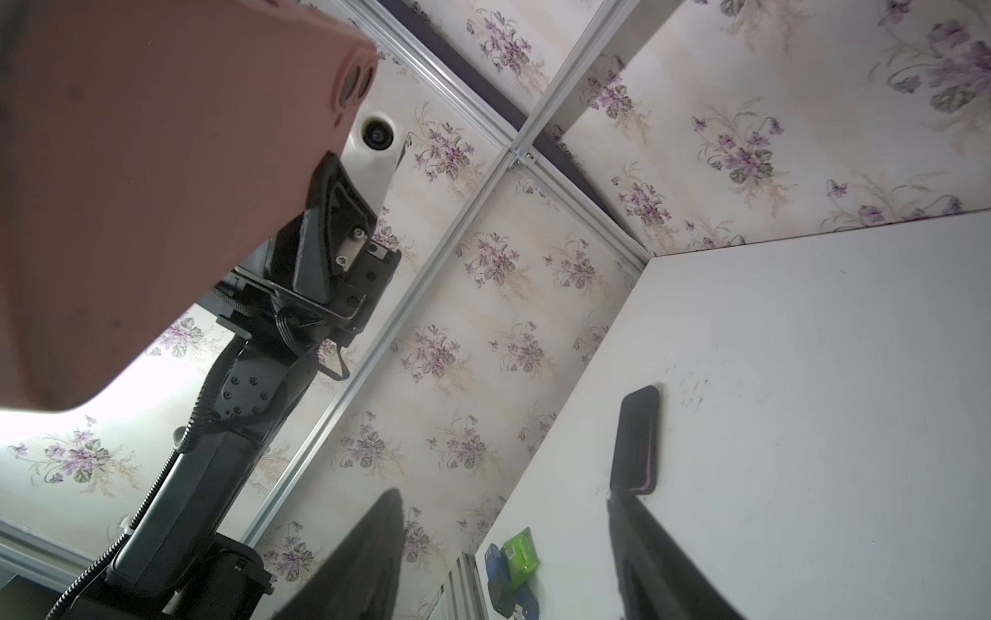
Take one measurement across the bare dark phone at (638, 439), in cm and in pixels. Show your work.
True size ≈ 6.2 cm
Endpoints: (616, 437), (657, 441)
Size in pixels = sqrt((657 - 616)^2 + (441 - 437)^2) = 41 px
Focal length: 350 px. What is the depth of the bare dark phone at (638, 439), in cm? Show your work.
Depth = focal length * true size / size in pixels = 350 * 6.2 / 41 = 52.9 cm
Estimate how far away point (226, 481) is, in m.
0.32
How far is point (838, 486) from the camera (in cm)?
30.2
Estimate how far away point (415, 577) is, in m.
0.73
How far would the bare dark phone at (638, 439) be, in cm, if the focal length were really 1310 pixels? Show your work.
Depth = focal length * true size / size in pixels = 1310 * 6.2 / 41 = 198.1 cm
